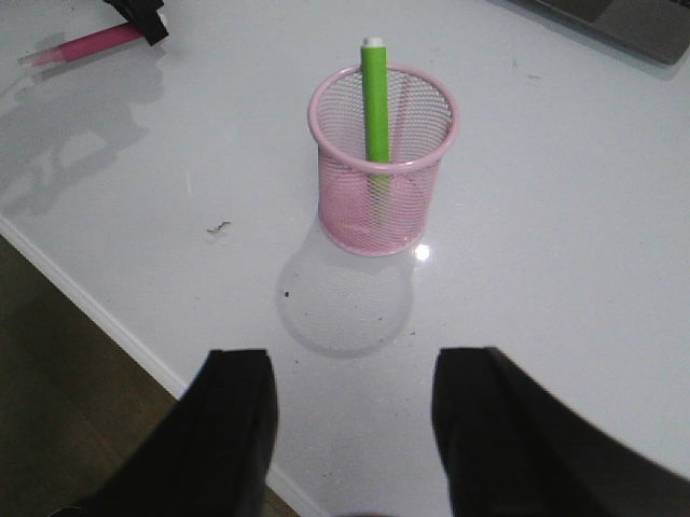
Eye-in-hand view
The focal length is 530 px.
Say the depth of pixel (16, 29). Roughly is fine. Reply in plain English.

Looks like 51 cm.

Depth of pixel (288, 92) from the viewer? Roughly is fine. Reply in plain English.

The depth is 47 cm.

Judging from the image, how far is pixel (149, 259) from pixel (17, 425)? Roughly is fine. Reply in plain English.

Looks like 90 cm.

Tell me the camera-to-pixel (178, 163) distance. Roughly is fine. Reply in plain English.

42 cm from the camera.

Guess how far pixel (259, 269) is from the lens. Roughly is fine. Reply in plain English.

The camera is 37 cm from pixel (259, 269).

